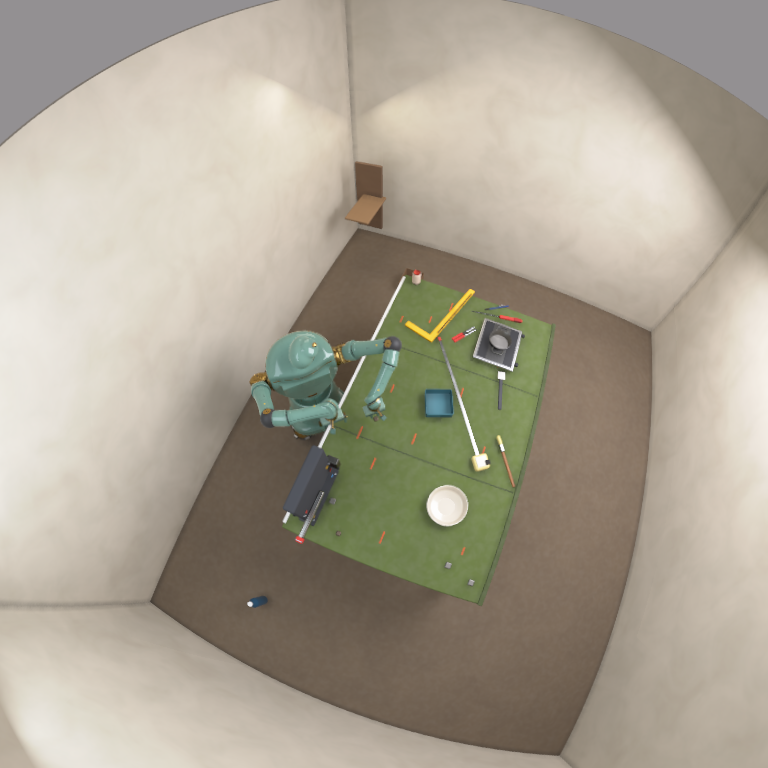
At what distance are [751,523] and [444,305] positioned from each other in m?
2.47

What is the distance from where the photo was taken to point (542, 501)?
2.63m

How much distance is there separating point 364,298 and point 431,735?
3.76 m

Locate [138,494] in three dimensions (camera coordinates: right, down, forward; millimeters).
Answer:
(-1541, 694, 1927)

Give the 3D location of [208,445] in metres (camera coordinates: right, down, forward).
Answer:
(-1.338, 0.469, 2.611)

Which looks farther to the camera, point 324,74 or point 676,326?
point 676,326

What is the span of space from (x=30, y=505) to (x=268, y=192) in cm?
231.2

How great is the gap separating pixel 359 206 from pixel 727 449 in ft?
11.33

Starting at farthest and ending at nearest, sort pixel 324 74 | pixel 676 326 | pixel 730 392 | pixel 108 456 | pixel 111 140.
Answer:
pixel 676 326 → pixel 324 74 → pixel 730 392 → pixel 108 456 → pixel 111 140

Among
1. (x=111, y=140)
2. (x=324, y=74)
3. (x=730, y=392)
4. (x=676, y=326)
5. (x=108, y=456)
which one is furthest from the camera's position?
(x=676, y=326)

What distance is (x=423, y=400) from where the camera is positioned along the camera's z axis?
7.242 ft

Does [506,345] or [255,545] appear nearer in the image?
[506,345]

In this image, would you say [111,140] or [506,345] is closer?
[111,140]

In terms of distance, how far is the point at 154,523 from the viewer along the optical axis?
7.046ft

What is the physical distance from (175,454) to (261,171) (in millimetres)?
1945

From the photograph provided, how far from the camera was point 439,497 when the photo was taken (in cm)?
194.0

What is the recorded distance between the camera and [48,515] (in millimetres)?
1229

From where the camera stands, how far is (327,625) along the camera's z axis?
2.24 m

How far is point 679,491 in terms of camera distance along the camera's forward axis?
2.12 metres

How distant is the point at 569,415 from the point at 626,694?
7.636 ft

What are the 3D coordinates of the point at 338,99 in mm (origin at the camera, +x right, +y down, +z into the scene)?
(-368, -2304, 2403)

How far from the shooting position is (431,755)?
1534 millimetres

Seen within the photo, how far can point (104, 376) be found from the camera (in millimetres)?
1465
